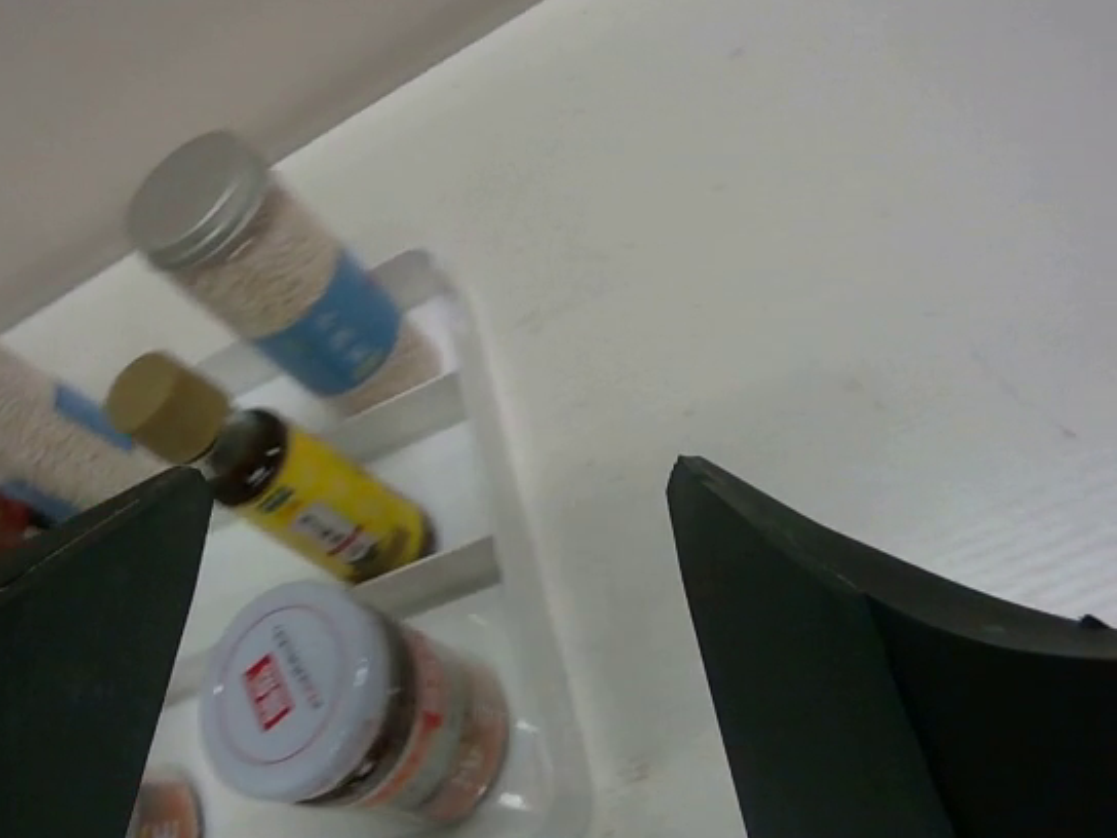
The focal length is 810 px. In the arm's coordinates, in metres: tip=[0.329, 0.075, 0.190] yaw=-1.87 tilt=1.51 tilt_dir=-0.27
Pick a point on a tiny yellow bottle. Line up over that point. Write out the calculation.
Tiny yellow bottle: at (270, 471)
Where the gripper would land: (707, 693)
Gap right in the picture ~ -0.102 m
Gap up in the picture ~ 0.061 m
Picture right, in the arm's axes = (cos(yaw), sin(yaw)) = (cos(-1.87), sin(-1.87)) = (-0.295, -0.956)
Picture up, in the arm's axes = (-sin(yaw), cos(yaw)) = (0.956, -0.295)
Move = gap right * picture right + gap up * picture up = -0.102 * (-0.295, -0.956) + 0.061 * (0.956, -0.295) = (0.088, 0.080) m
Goal = tip + move = (0.329, 0.075) + (0.088, 0.080) = (0.417, 0.155) m
Length of the move = sqrt(0.088**2 + 0.080**2) = 0.119 m
Already lined up (within 0.02 m)? 0.119 >= 0.02, so no
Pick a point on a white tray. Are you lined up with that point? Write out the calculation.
White tray: at (434, 440)
Where the gripper would land: (707, 693)
Gap right in the picture ~ -0.103 m
Gap up in the picture ~ 0.126 m
Picture right, in the arm's axes = (cos(yaw), sin(yaw)) = (cos(-1.87), sin(-1.87)) = (-0.295, -0.956)
Picture up, in the arm's axes = (-sin(yaw), cos(yaw)) = (0.956, -0.295)
Move = gap right * picture right + gap up * picture up = -0.103 * (-0.295, -0.956) + 0.126 * (0.956, -0.295) = (0.151, 0.061) m
Goal = tip + move = (0.329, 0.075) + (0.151, 0.061) = (0.480, 0.136) m
Length of the move = sqrt(0.151**2 + 0.061**2) = 0.163 m
Lined up (within 0.02 m)? 0.163 >= 0.02, so no
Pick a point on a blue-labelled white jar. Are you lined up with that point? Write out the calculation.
Blue-labelled white jar: at (210, 218)
Where the gripper would land: (707, 693)
Gap right in the picture ~ -0.103 m
Gap up in the picture ~ 0.139 m
Picture right, in the arm's axes = (cos(yaw), sin(yaw)) = (cos(-1.87), sin(-1.87)) = (-0.295, -0.956)
Picture up, in the arm's axes = (-sin(yaw), cos(yaw)) = (0.956, -0.295)
Move = gap right * picture right + gap up * picture up = -0.103 * (-0.295, -0.956) + 0.139 * (0.956, -0.295) = (0.163, 0.057) m
Goal = tip + move = (0.329, 0.075) + (0.163, 0.057) = (0.492, 0.132) m
Length of the move = sqrt(0.163**2 + 0.057**2) = 0.173 m
Lined up (within 0.02 m)? 0.173 >= 0.02, so no
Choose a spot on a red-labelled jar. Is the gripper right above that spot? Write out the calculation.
Red-labelled jar: at (333, 705)
Where the gripper would land: (707, 693)
Gap right in the picture ~ -0.077 m
Gap up in the picture ~ -0.014 m
Picture right, in the arm's axes = (cos(yaw), sin(yaw)) = (cos(-1.87), sin(-1.87)) = (-0.295, -0.956)
Picture up, in the arm's axes = (-sin(yaw), cos(yaw)) = (0.956, -0.295)
Move = gap right * picture right + gap up * picture up = -0.077 * (-0.295, -0.956) + (-0.014) * (0.956, -0.295) = (0.009, 0.078) m
Goal = tip + move = (0.329, 0.075) + (0.009, 0.078) = (0.338, 0.153) m
Length of the move = sqrt(0.009**2 + 0.078**2) = 0.079 m
Lined up (within 0.02 m)? 0.079 >= 0.02, so no
